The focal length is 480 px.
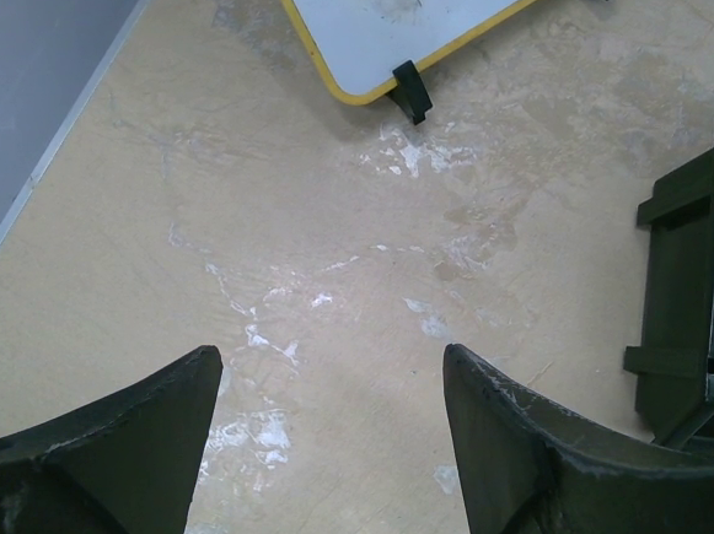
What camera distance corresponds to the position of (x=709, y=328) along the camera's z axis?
0.704 feet

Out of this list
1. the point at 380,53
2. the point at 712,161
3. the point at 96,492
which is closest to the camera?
the point at 96,492

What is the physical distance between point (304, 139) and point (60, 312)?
0.202 meters

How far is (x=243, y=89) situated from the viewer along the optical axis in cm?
33.3

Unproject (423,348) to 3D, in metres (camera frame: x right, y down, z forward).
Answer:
(0.042, 0.051, 0.299)

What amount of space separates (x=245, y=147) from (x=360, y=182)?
8.3 cm

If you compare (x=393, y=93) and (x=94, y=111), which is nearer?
(x=393, y=93)

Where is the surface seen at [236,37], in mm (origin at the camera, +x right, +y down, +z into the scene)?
(-85, -163, 339)

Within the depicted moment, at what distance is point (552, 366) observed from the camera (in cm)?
29.3

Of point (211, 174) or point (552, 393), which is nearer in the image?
point (552, 393)

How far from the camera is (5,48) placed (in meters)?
0.302

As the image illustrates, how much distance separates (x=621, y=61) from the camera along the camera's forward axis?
1.044 feet

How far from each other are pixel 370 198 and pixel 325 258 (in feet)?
0.163

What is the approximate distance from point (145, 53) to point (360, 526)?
352 millimetres

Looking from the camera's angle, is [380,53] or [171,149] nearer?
[380,53]

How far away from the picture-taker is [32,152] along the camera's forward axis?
34.7 cm

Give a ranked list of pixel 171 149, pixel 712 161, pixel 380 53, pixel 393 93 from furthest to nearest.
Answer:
pixel 171 149, pixel 393 93, pixel 380 53, pixel 712 161

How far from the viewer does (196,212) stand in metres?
0.322

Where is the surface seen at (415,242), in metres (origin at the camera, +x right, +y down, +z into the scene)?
(0.038, -0.016, 0.309)

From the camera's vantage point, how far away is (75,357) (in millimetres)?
314

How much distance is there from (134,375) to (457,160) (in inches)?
10.01

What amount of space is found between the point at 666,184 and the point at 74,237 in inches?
14.90

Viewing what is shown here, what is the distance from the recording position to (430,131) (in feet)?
1.048
